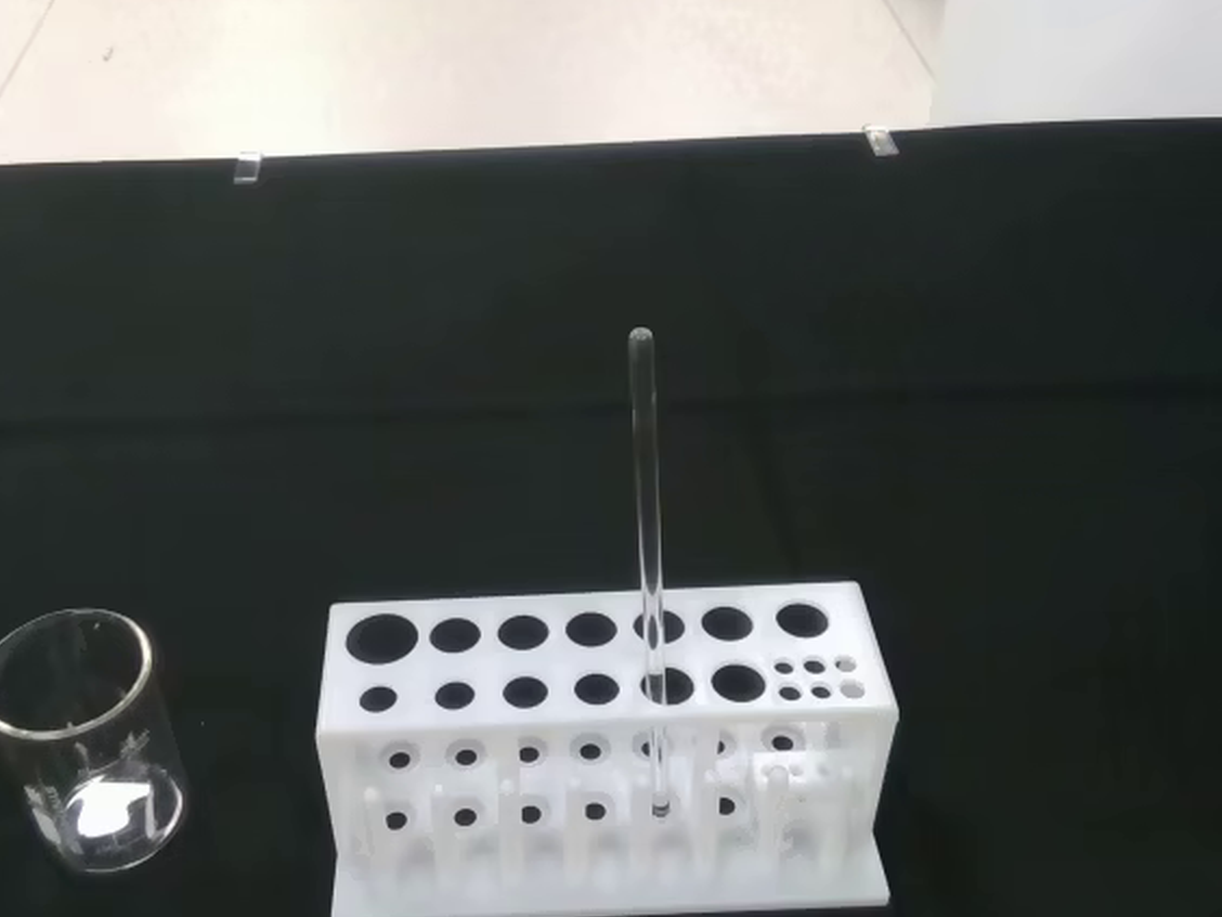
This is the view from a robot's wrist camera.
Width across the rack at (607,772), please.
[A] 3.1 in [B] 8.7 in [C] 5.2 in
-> [C] 5.2 in
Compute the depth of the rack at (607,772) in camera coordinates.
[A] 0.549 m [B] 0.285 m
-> [A] 0.549 m
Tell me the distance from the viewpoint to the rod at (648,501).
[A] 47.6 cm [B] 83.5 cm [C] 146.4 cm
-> [A] 47.6 cm
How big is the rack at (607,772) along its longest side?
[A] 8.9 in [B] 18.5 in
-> [A] 8.9 in
